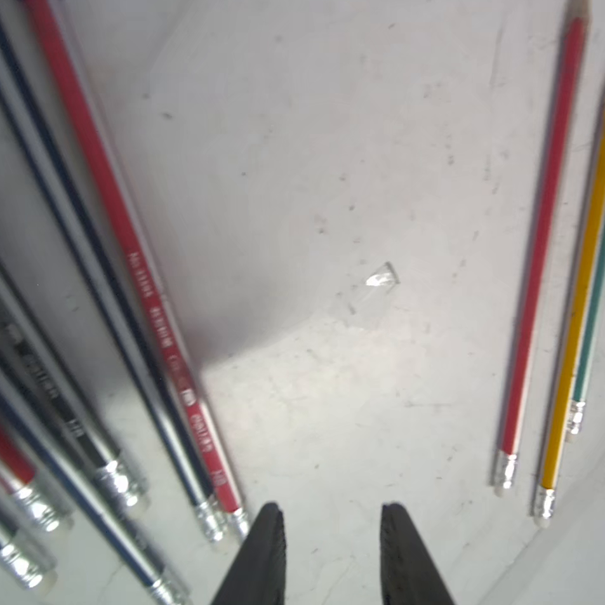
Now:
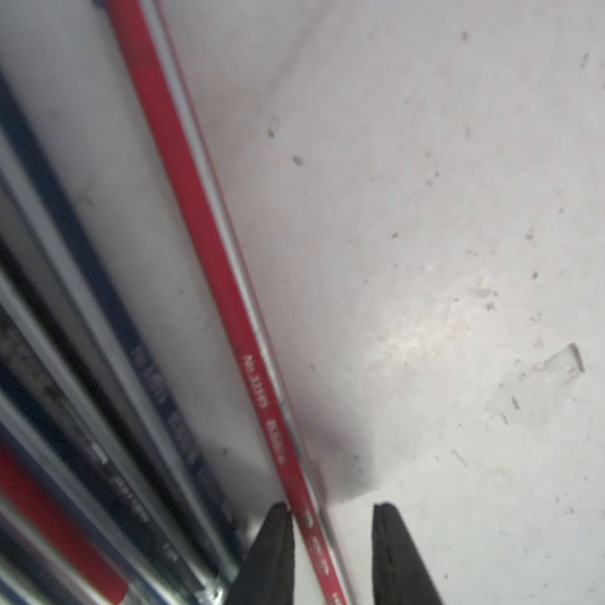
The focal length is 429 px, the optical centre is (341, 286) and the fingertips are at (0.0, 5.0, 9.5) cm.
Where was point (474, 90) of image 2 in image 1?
[290, 75]
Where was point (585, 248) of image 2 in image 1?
[384, 189]
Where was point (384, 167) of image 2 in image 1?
[231, 124]
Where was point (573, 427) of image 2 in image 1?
[399, 330]
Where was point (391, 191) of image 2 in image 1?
[238, 141]
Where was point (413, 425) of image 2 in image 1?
[273, 326]
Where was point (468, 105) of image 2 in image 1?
[287, 84]
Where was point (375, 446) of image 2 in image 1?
[244, 344]
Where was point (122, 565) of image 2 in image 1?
[33, 445]
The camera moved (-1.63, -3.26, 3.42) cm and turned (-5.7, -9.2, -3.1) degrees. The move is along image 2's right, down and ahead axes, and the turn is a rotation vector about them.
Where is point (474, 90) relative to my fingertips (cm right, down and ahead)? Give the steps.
Same point in image 1: (290, 75)
Lens distortion: small
Without the rotation = (290, 75) rotated by (5.7, 9.2, 3.1) degrees = (372, 19)
Disparity in x = 372 - 474 = -102 px
Pixels from centre = 372 - 341 = 31 px
Depth = (focal length * move right - pixels from centre * move ahead) / disparity = (429 * (-1.63) - 31 * 3.42) / (-102) = (-699.27 - 106.02) / (-102) = -805.29 / (-102) = 7.9 cm
Right of the camera ≈ 2.5 cm
Down from the camera ≈ -3.4 cm
From the fingertips = (right, down, depth) - fingertips = (2.5, -3.4, 7.9) - (0.0, 5.0, 9.5) = (2.5, -8.4, -1.6) cm
Between the fingers? no
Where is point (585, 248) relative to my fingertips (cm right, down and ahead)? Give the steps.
Same point in image 1: (384, 189)
Lens distortion: small
Without the rotation = (384, 189) rotated by (5.7, 9.2, 3.1) degrees = (464, 144)
Disparity in x = 464 - 585 = -121 px
Pixels from centre = 464 - 341 = 123 px
Depth = (focal length * move right - pixels from centre * move ahead) / disparity = (429 * (-1.63) - 123 * 3.42) / (-121) = (-699.27 - 420.66) / (-121) = -1119.93 / (-121) = 9.3 cm
Right of the camera = (x - centre x) * depth / focal length = (585 - 341) * 9.3 / 429 = 5.3 cm
Down from the camera = (y - centre y) * depth / focal length = (248 - 286) * 9.3 / 429 = -0.8 cm
From the fingertips = (right, down, depth) - fingertips = (5.3, -0.8, 9.3) - (0.0, 5.0, 9.5) = (5.3, -5.8, -0.2) cm
Between the fingers? no
